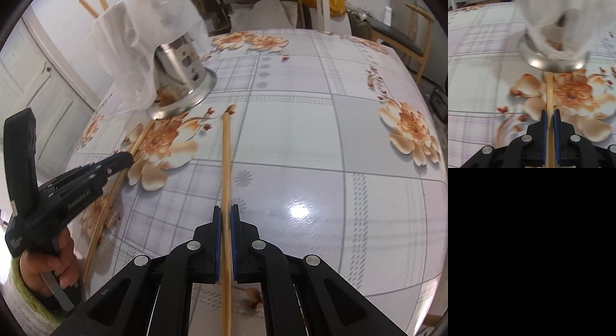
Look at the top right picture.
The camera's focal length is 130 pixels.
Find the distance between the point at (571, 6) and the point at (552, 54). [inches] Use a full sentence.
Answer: The straight-line distance between the point at (571, 6) and the point at (552, 54) is 2.3 in.
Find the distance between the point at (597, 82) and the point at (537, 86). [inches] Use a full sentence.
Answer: The straight-line distance between the point at (597, 82) and the point at (537, 86) is 3.3 in.
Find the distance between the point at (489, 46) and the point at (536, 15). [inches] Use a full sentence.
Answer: The straight-line distance between the point at (489, 46) and the point at (536, 15) is 4.6 in.
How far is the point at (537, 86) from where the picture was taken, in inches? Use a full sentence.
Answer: The camera sees the point at (537, 86) at a depth of 6.1 in.
